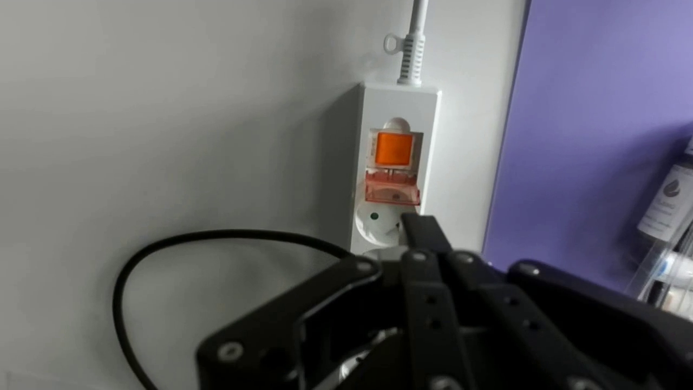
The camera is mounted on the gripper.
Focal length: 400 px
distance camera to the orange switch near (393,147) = 0.250 m
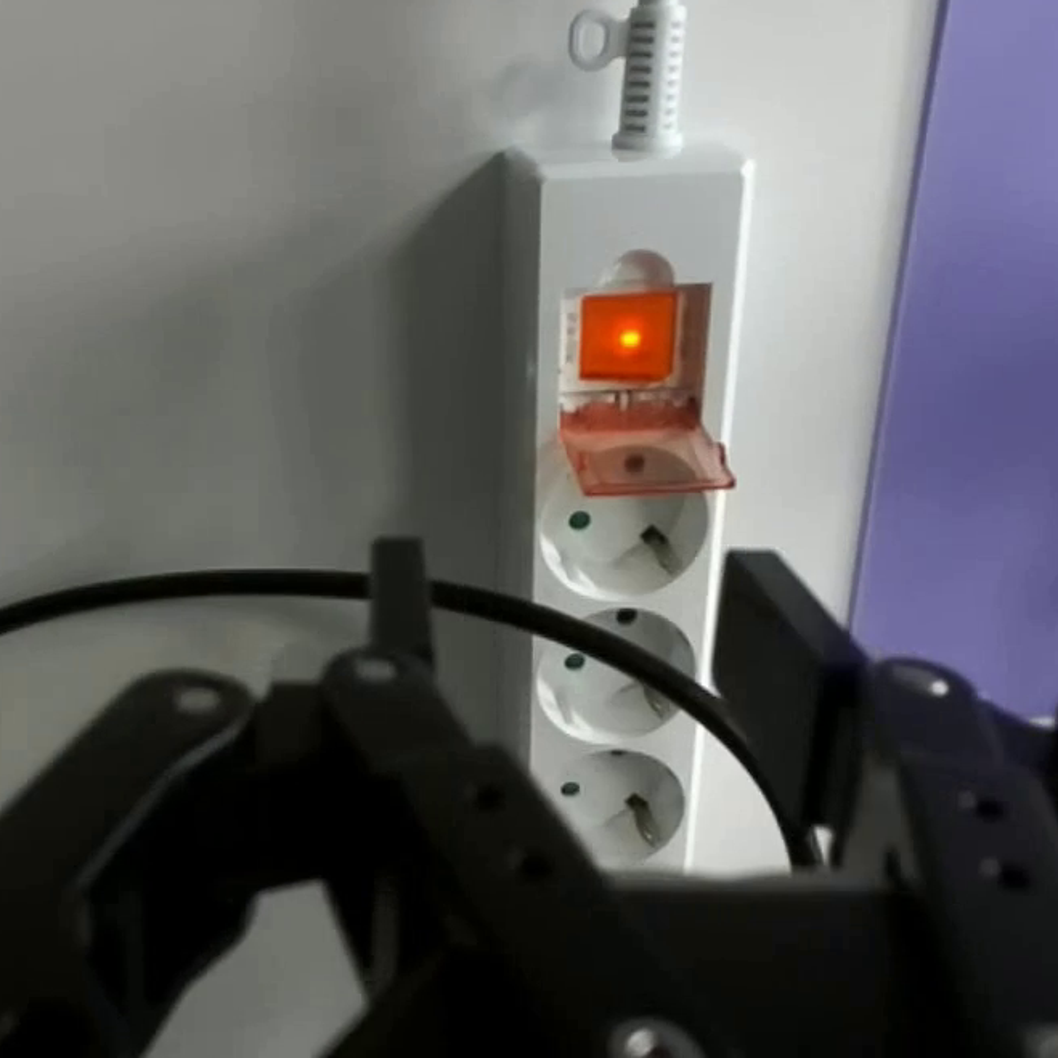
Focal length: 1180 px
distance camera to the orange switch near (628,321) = 0.262 m
